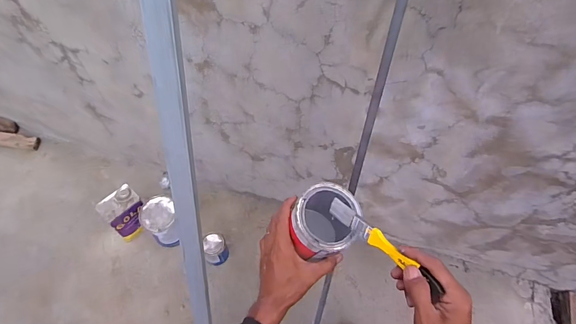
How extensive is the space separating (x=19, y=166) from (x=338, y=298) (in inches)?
67.46

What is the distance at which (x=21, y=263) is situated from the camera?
1617mm

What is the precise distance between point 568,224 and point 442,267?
95.3 centimetres

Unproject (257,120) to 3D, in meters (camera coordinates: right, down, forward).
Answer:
(-0.100, -0.135, 1.168)

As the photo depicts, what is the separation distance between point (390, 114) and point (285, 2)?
1.328 feet

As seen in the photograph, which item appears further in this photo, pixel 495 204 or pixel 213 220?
pixel 213 220

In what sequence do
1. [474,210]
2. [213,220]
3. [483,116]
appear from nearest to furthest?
[483,116], [474,210], [213,220]

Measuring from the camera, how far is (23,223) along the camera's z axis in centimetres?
172.9

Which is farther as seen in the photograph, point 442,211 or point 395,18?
point 442,211

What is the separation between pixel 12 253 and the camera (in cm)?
164.2

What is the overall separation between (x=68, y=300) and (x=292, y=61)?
1.406 meters

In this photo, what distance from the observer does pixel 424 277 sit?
425 millimetres

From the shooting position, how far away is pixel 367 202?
137.3 cm

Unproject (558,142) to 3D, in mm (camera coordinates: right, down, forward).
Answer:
(651, -48, 857)

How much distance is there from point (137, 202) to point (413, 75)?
46.11 inches

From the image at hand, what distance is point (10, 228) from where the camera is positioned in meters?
1.717

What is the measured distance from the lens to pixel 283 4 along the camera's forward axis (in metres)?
0.775

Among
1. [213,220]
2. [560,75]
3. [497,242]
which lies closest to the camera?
[560,75]

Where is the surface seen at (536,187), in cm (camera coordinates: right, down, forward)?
(71.3, 7.4, 101.9)

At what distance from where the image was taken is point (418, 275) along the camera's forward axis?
0.424 m

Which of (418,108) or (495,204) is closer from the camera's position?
(418,108)

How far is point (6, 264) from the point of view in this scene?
1615 millimetres

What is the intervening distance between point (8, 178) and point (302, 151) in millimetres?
1579
